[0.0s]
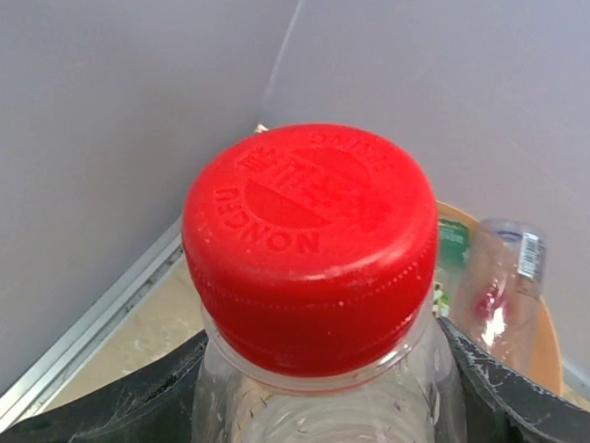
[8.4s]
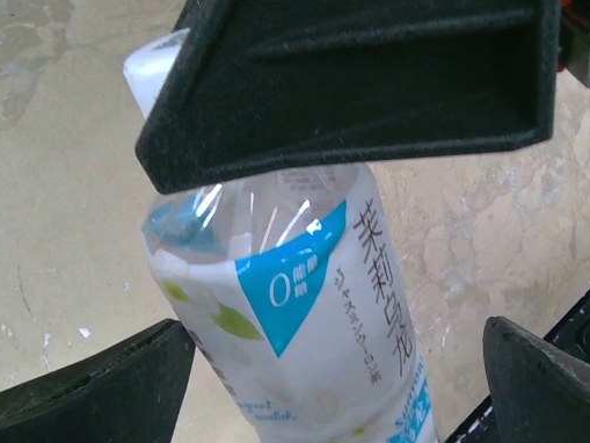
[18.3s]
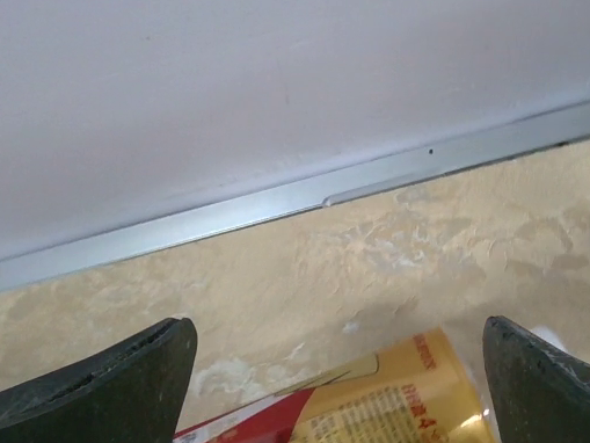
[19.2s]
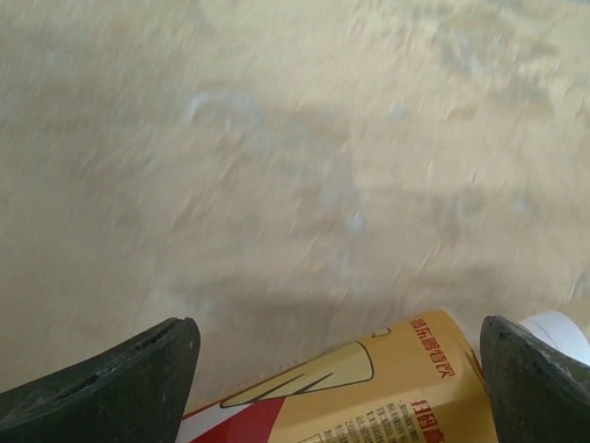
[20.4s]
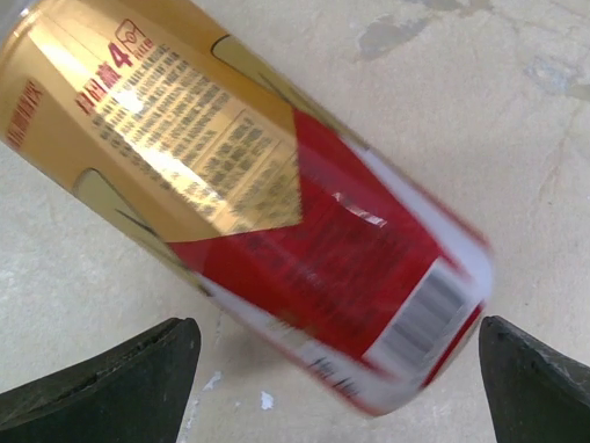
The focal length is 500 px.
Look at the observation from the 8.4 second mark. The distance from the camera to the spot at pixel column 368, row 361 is 13.1 centimeters.
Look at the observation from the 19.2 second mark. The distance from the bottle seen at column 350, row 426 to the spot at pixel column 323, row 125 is 13.1 centimeters.
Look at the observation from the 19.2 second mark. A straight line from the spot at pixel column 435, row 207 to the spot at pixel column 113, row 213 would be 13.1 centimeters long.
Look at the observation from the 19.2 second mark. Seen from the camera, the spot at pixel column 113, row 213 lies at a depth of 20.7 centimeters.
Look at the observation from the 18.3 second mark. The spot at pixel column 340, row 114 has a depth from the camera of 24.9 centimeters.
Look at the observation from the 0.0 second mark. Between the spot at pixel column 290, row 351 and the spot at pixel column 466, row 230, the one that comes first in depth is the spot at pixel column 290, row 351.
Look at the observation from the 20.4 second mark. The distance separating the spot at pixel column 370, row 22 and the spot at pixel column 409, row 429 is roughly 16.7 centimeters.
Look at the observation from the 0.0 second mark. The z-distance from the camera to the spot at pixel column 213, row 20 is 36.2 centimeters.
